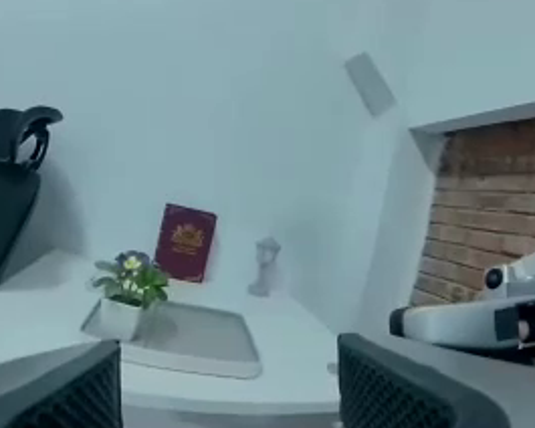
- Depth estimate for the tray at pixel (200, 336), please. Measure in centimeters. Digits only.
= 54.9
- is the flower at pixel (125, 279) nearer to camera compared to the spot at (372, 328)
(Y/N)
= Y
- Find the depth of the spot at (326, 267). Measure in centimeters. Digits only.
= 109.6
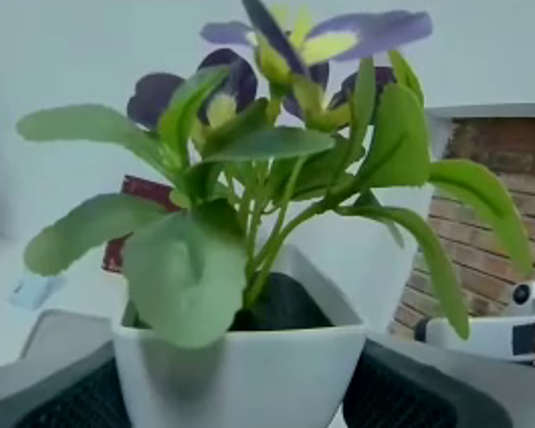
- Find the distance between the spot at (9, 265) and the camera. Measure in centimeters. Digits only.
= 45.7
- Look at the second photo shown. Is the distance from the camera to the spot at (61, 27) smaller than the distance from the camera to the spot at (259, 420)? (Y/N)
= N
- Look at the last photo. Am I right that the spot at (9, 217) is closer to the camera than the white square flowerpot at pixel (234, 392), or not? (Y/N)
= N
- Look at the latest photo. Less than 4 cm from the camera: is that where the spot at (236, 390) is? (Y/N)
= N
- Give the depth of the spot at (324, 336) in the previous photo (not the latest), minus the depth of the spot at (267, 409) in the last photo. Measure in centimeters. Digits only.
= 65.9
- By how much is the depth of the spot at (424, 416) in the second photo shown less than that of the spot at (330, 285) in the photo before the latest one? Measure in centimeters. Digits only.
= 105.0
